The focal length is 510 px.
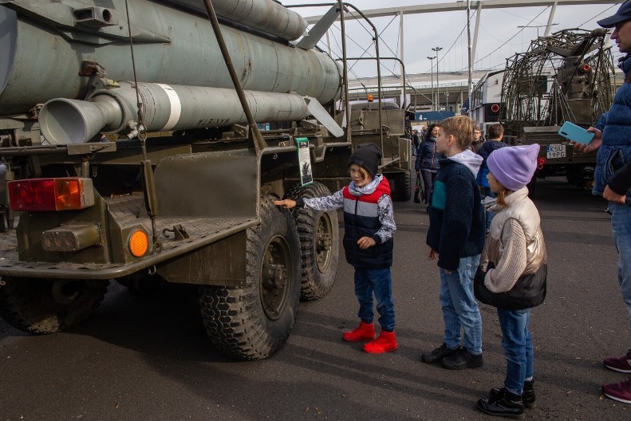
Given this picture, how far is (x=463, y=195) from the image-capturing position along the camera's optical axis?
2952 millimetres

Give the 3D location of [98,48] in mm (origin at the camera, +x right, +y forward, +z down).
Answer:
(-1320, 3053, -987)

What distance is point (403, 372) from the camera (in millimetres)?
3258

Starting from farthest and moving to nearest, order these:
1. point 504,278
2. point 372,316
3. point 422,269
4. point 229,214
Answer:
point 422,269, point 372,316, point 229,214, point 504,278

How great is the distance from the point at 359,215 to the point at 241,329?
3.66ft

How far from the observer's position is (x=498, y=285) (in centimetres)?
263

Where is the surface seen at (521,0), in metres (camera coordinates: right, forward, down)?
(19.04, 47.11, -19.45)

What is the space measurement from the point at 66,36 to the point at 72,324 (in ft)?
7.47

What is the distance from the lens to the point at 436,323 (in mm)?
4061

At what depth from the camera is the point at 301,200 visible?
3790 mm

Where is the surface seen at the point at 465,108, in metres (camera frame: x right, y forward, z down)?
(8.99, 30.47, -6.10)

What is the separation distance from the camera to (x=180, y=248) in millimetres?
2468

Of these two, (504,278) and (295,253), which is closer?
(504,278)

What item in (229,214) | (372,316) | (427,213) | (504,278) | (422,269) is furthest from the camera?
(427,213)

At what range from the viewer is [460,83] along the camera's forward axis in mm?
65546

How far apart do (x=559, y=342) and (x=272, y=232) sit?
2189 mm

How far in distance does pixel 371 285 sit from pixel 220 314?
3.64 feet

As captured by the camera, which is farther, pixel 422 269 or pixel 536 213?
pixel 422 269

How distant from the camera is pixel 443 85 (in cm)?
6476

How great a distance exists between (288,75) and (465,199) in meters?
2.77

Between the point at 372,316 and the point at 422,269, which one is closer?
the point at 372,316

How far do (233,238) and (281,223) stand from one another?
60cm

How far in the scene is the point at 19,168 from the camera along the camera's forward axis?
293 cm
